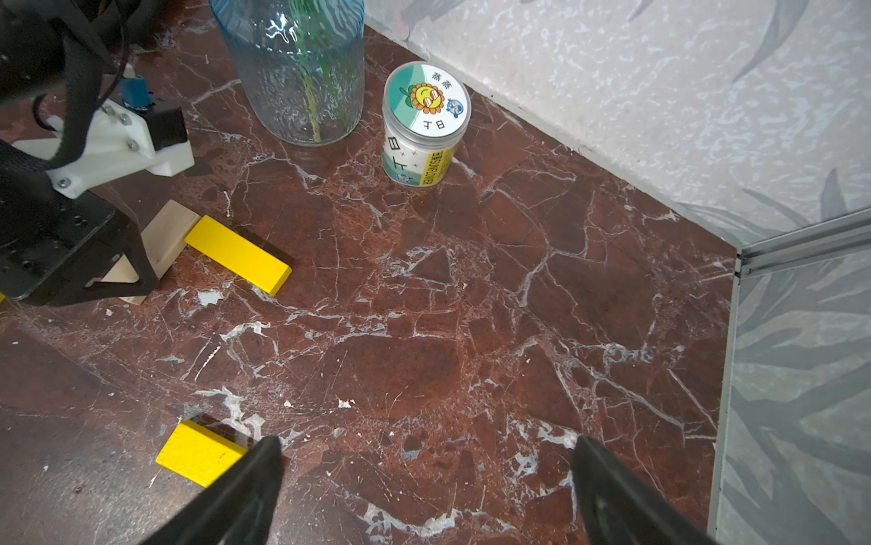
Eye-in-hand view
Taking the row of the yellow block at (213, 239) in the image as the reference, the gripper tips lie below it.
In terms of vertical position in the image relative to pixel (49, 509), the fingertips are further up.
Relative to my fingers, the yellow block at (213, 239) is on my left.
